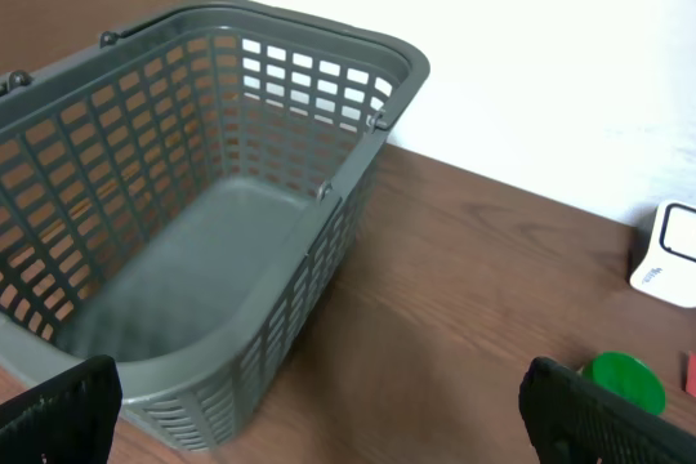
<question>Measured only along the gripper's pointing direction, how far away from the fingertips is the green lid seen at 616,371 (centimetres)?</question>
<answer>23.3 centimetres</answer>
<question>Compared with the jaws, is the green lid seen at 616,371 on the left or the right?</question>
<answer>right</answer>
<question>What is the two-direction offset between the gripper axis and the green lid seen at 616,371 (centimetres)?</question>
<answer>right: 29.1 centimetres and down: 22.8 centimetres</answer>
